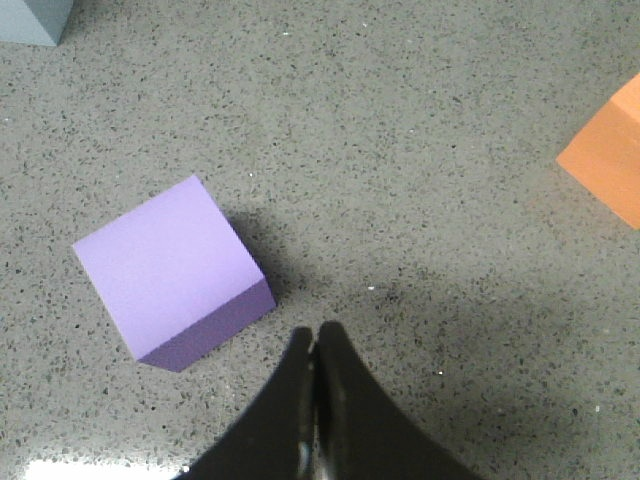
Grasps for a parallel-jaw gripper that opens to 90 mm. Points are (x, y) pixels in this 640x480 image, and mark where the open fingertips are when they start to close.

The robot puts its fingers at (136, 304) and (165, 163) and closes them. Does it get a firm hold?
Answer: No

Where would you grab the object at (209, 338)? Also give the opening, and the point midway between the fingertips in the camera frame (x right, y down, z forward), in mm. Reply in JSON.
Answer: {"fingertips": [[107, 330], [259, 233]], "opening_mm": 83, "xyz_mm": [-63, 25, 239]}

